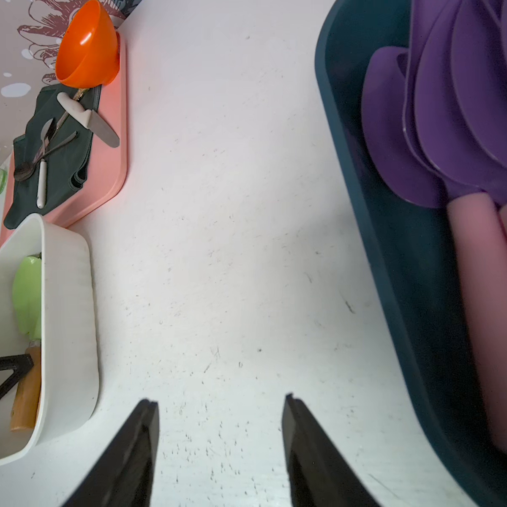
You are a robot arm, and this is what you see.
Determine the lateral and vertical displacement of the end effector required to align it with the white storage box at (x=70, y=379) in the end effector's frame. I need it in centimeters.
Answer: 14.4cm left, then 14.1cm down
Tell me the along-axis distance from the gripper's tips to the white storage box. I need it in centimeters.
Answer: ~13.3cm
